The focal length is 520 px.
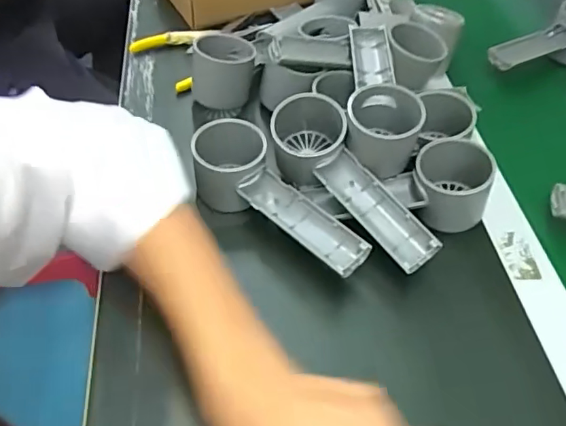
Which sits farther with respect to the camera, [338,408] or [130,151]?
[130,151]

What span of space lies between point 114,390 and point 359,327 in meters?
0.170

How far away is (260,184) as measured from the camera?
0.404m

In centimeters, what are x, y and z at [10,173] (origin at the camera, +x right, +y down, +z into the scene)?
(-15.2, -2.2, 28.8)

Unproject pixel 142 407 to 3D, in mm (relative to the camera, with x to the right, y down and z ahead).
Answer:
(-85, 118, 318)

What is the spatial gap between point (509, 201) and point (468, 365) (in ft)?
0.481

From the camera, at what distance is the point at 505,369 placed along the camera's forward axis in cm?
35.6

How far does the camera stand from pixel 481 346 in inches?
14.32

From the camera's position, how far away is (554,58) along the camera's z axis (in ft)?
1.949

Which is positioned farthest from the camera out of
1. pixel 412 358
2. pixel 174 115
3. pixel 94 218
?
pixel 174 115

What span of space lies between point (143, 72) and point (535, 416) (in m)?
0.449

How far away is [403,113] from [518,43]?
235 millimetres

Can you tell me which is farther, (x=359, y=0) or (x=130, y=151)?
(x=359, y=0)

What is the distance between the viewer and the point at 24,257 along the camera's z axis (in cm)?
33.1

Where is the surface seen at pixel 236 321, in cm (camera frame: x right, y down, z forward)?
(-2.6, 6.1, 29.6)

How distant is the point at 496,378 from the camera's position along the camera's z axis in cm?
35.3

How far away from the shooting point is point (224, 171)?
1.254 feet

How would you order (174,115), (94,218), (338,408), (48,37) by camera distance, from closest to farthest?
(338,408), (94,218), (174,115), (48,37)

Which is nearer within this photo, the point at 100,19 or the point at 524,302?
the point at 524,302

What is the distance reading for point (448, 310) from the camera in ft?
1.245

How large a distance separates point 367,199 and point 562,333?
0.168 m

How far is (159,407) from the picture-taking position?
31.7 cm

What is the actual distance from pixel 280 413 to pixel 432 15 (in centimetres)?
43.7
